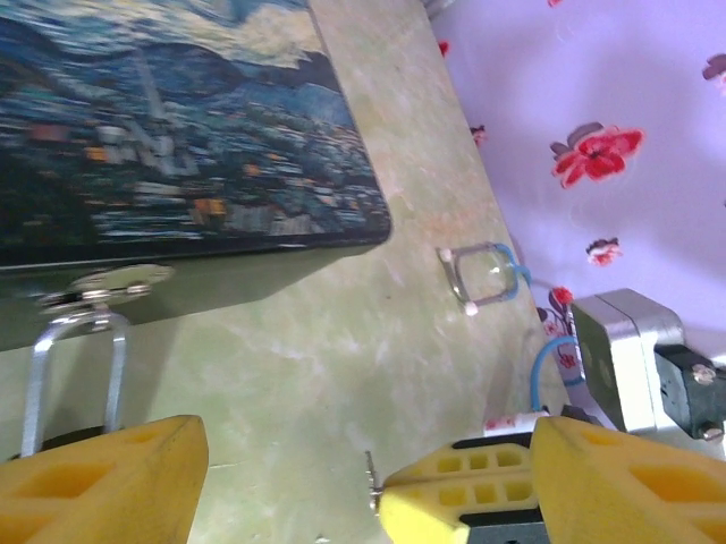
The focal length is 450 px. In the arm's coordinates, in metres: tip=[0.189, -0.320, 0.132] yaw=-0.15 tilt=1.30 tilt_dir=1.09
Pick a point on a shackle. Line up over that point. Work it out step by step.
Shackle: at (70, 374)
Going straight down, the gripper lands at: (115, 479)
Error right in the picture: about -0.028 m
Error up in the picture: about 0.030 m
Picture right, in the arm's axes = (cos(yaw), sin(yaw)) = (cos(-0.15), sin(-0.15)) = (0.989, -0.149)
Picture up, in the arm's axes = (-sin(yaw), cos(yaw)) = (0.149, 0.989)
Move = error right * picture right + error up * picture up = -0.028 * (0.989, -0.149) + 0.030 * (0.149, 0.989) = (-0.023, 0.034) m
Target = tip + move = (0.189, -0.320) + (-0.023, 0.034) = (0.166, -0.286) m
Distance to move = sqrt((-0.023)^2 + 0.034^2) = 0.041 m
Already lined up (within 0.02 m)? 0.041 >= 0.02, so no
